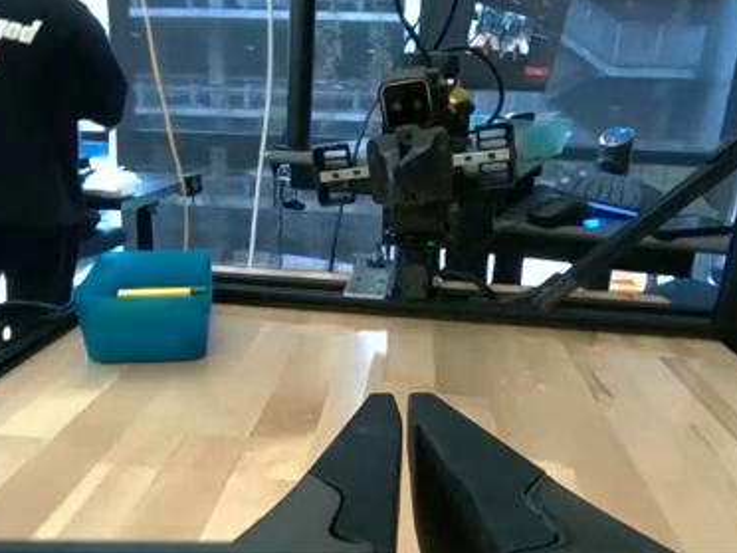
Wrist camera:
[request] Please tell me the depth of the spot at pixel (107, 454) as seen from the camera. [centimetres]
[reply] Roughly 43.4 cm from the viewpoint.
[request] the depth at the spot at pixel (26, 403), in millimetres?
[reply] Looks like 496 mm.
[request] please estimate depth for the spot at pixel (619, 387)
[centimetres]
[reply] Estimated at 60.1 cm.
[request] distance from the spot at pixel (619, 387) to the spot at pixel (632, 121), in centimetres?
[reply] Somewhere around 325.0 cm.
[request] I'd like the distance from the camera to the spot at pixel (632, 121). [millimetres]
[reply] 3502 mm, roughly.
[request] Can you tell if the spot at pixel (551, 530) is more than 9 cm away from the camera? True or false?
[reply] False.
